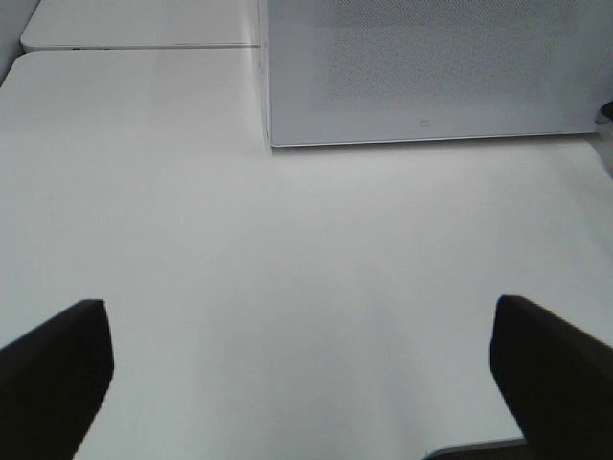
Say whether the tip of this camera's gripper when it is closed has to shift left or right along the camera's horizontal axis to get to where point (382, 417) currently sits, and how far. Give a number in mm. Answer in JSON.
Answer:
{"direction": "right", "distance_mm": 56}

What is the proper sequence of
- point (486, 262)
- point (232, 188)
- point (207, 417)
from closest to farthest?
point (207, 417) < point (486, 262) < point (232, 188)

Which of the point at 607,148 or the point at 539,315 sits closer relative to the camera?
the point at 539,315

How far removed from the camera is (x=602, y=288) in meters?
0.414

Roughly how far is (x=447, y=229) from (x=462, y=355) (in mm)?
126

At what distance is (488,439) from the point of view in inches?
13.21

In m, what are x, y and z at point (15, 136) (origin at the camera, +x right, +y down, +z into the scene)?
(-0.324, -0.081, 0.536)

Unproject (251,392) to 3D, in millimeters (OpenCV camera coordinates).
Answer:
(-40, 136, 352)

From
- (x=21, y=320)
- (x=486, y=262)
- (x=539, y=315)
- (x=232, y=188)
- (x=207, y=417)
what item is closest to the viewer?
(x=539, y=315)

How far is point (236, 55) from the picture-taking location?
0.649 metres

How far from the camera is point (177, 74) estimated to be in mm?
619

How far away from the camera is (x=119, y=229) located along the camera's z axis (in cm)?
45.1

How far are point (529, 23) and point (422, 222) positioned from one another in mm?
199

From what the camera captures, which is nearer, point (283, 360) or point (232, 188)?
point (283, 360)

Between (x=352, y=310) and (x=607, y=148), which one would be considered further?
(x=607, y=148)

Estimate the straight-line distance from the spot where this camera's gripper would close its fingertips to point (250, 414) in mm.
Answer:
253

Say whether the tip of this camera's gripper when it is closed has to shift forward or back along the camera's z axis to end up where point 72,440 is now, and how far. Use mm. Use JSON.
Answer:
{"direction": "back", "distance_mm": 19}

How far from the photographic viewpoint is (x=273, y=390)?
35.4 cm

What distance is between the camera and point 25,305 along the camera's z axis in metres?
0.397

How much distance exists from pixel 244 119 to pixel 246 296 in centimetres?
24.0

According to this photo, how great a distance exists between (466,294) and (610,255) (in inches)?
5.76

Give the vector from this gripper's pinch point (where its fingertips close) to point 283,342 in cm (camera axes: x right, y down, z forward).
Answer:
(-1.6, 7.5, 25.7)

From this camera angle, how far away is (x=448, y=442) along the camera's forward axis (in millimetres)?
333

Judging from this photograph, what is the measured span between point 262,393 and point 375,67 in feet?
0.972

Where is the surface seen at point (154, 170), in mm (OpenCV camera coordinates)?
(-159, -41, 503)

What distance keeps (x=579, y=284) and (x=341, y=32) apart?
30.1 centimetres

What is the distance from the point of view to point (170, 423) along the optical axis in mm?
338
